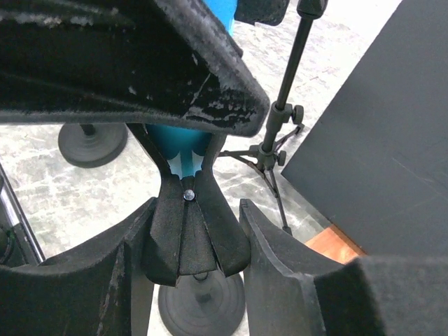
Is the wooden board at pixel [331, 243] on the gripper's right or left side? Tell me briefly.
Right!

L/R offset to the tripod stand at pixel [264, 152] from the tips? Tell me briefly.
76 mm right or so.

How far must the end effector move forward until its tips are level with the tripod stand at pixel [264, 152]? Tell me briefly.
Around 197 mm to go.

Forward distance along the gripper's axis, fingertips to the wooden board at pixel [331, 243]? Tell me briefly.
103 mm forward.

